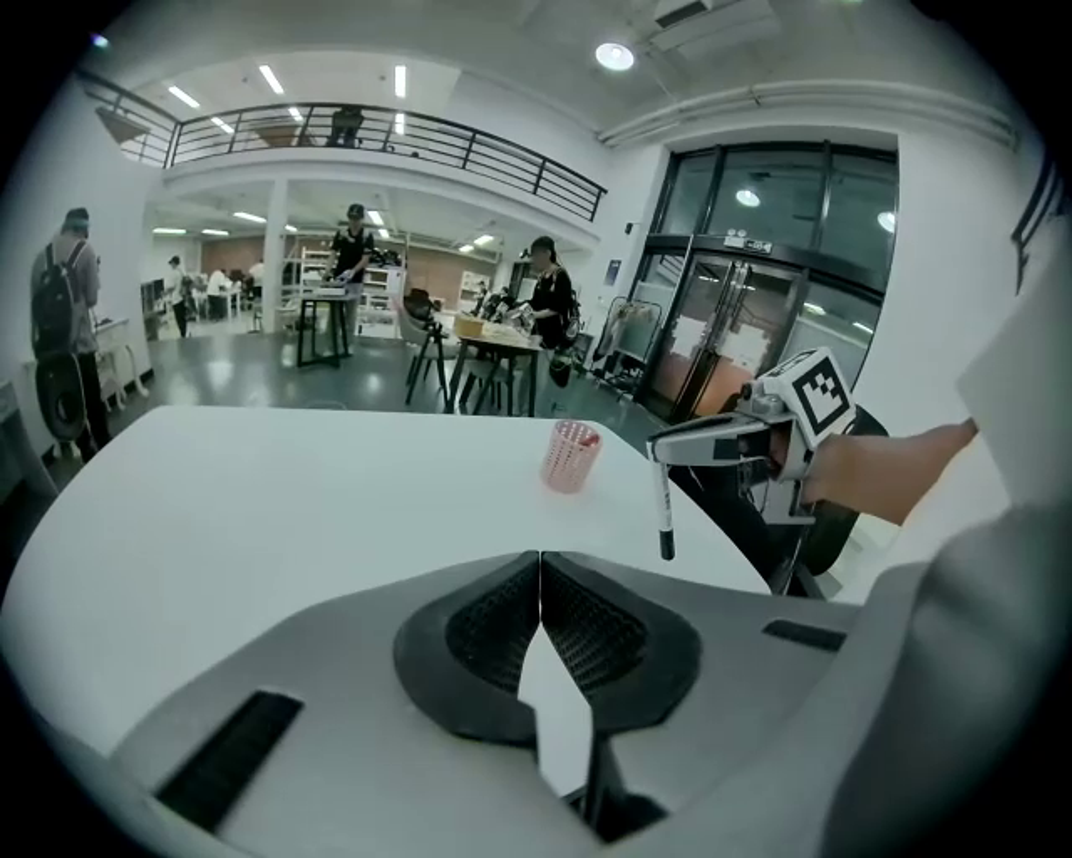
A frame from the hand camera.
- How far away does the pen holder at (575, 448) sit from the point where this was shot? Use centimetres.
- Approximately 38 cm.
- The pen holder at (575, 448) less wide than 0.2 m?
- Yes.
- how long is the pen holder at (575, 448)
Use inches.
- 5 in end to end.
